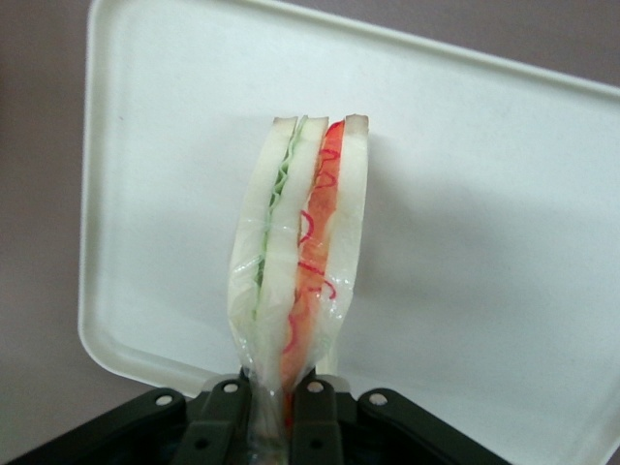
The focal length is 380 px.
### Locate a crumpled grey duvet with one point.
No crumpled grey duvet in view

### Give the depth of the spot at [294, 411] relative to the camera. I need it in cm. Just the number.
10.5

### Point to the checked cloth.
No checked cloth in this image

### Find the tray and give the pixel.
[484, 194]

